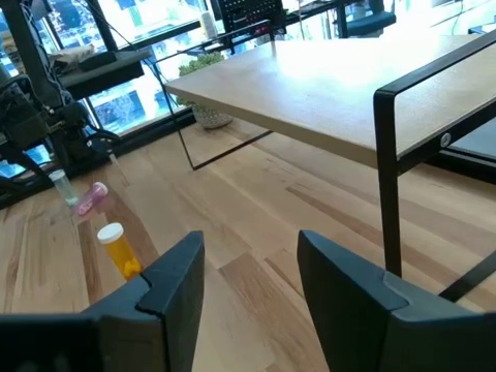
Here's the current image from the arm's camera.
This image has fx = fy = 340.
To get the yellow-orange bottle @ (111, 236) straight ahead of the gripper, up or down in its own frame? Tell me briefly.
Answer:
You'd move down.
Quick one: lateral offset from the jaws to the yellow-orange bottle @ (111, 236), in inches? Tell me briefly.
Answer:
5.0 in left, more or less.
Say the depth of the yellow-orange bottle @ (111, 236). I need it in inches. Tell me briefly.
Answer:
The yellow-orange bottle @ (111, 236) sits about 13.5 in away.
